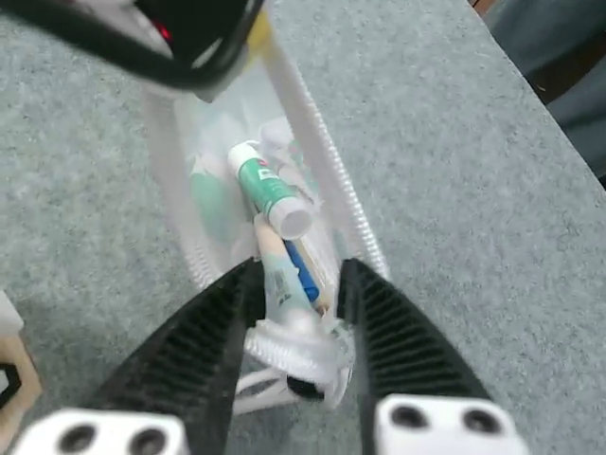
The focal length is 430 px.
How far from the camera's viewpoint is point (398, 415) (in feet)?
0.26

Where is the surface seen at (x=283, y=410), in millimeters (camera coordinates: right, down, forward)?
(-15, 102, 239)

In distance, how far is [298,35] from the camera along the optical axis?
0.32 metres

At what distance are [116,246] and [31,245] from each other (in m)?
0.04

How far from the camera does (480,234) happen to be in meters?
0.31

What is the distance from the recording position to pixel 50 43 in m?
0.26

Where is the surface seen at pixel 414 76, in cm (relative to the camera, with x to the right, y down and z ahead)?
(8.1, -11.9, 33.6)

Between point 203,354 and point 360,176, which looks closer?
point 203,354

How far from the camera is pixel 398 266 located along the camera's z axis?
29.0 cm

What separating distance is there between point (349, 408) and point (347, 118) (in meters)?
0.20

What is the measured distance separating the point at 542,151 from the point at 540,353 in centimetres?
15.8

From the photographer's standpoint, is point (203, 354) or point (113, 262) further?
point (113, 262)

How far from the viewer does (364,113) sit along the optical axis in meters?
0.32

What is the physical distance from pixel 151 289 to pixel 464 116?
261 mm

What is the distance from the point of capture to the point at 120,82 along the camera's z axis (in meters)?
0.26

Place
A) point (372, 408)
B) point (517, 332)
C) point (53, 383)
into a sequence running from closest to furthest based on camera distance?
point (372, 408), point (53, 383), point (517, 332)

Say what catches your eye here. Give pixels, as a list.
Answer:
- pouch (322, 181)
- glue stick (267, 190)
- beige pencil (311, 268)

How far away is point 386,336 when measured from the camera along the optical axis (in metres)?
0.10
